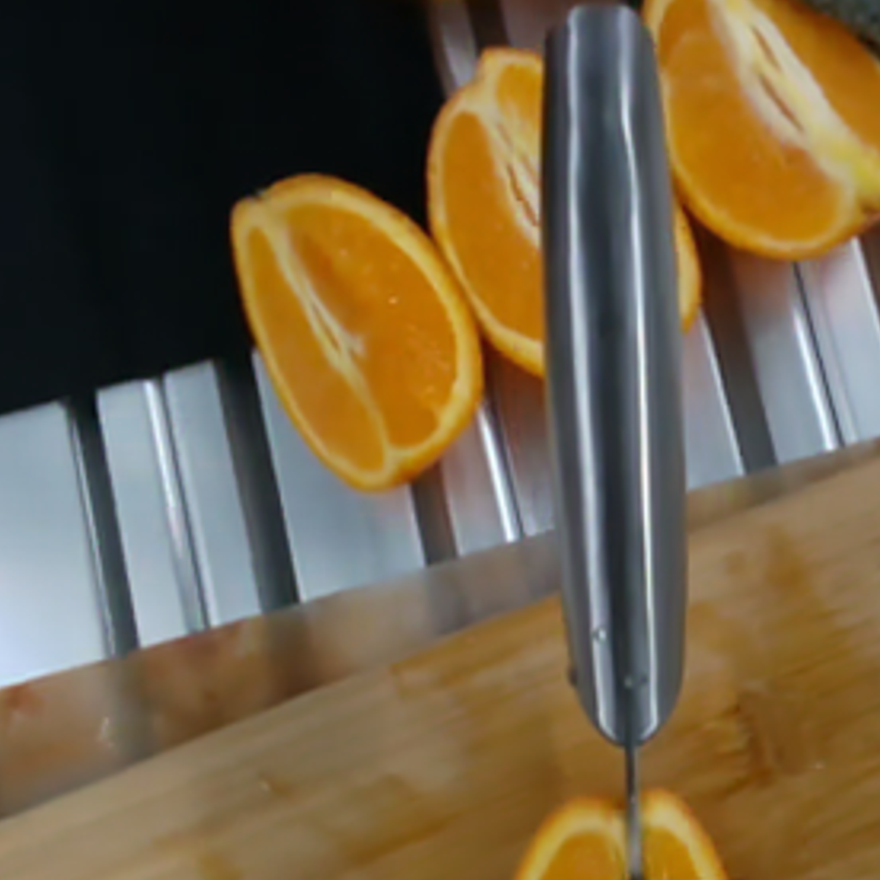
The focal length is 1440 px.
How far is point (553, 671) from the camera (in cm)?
32.4
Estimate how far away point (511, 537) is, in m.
0.347
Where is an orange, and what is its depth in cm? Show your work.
Pixel: (352, 294)
Endpoints: (287, 179), (429, 464)
Span in the image = sqrt((429 - 287)^2 + (464 - 179)^2) = 318 px
Physical span: about 7.4 cm
Distance = focal length * physical span / span in the image = 1440 * 7.4 / 318 = 33.5 cm
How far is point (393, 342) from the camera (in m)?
0.326
